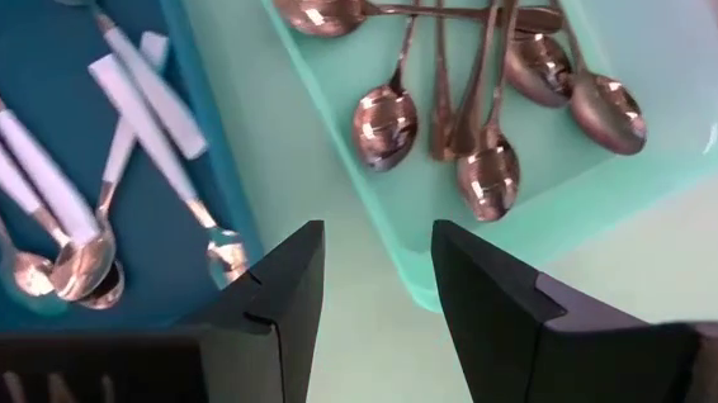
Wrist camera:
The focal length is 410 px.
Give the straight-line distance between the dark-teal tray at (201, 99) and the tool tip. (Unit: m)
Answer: Looks like 0.174 meters.
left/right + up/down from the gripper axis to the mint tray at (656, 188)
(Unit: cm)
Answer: Shift 18.3 centimeters right and 4.3 centimeters down.
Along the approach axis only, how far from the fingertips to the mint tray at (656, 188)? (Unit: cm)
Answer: 14.2 centimeters along the approach axis.
